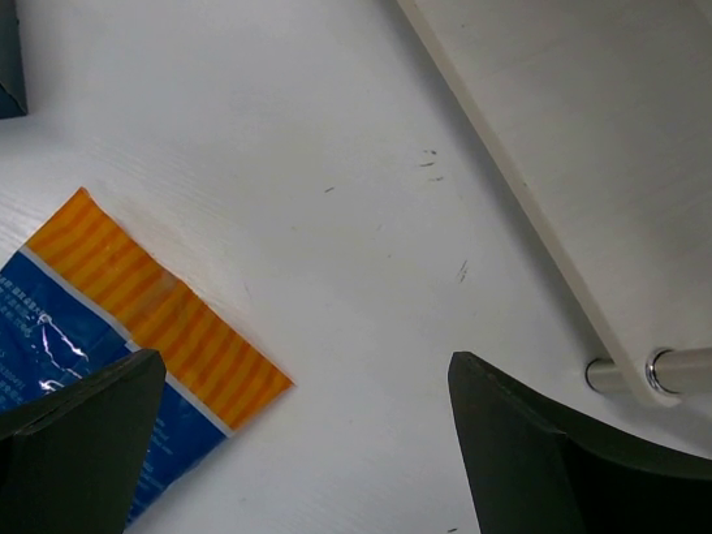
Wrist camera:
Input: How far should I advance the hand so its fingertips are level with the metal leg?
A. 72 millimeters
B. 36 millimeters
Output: A
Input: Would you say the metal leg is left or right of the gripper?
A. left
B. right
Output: B
